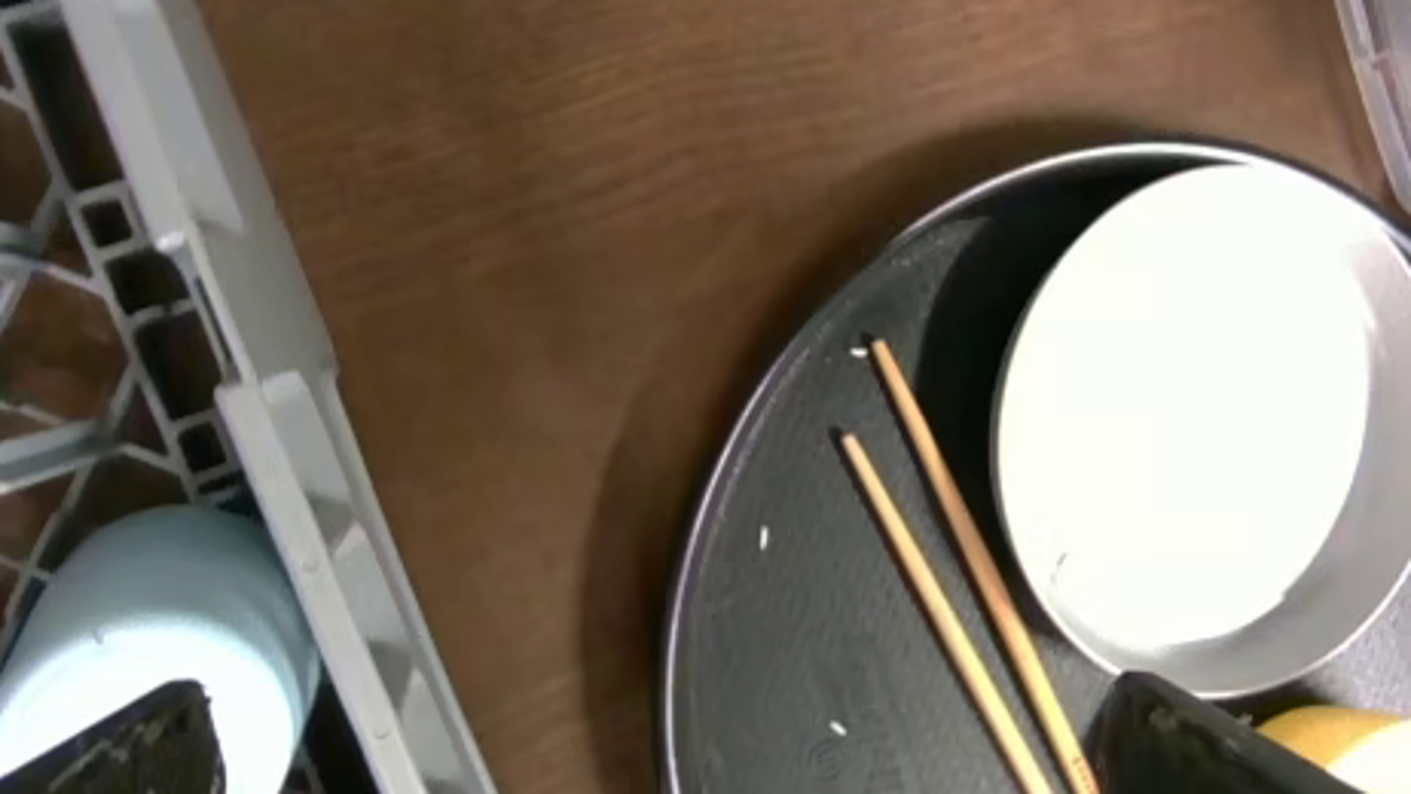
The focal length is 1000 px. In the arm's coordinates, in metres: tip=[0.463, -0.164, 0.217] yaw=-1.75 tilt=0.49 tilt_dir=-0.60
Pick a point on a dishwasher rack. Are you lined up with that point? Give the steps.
Dishwasher rack: at (38, 32)
Where the gripper would land: (512, 477)
Error right in the picture ≈ -0.133 m
Error up in the picture ≈ 0.127 m
Picture right, in the arm's axes = (cos(yaw), sin(yaw)) = (cos(-1.75), sin(-1.75)) = (-0.178, -0.984)
Picture up, in the arm's axes = (-sin(yaw), cos(yaw)) = (0.984, -0.178)
Move = error right × picture right + error up × picture up = -0.133 × (-0.178, -0.984) + 0.127 × (0.984, -0.178) = (0.149, 0.108) m
Goal = tip + move = (0.463, -0.164) + (0.149, 0.108) = (0.612, -0.056) m
Distance to move = √(0.149² + 0.108²) = 0.184 m
Lined up (within 0.02 m)? 0.184 ≥ 0.02, so no
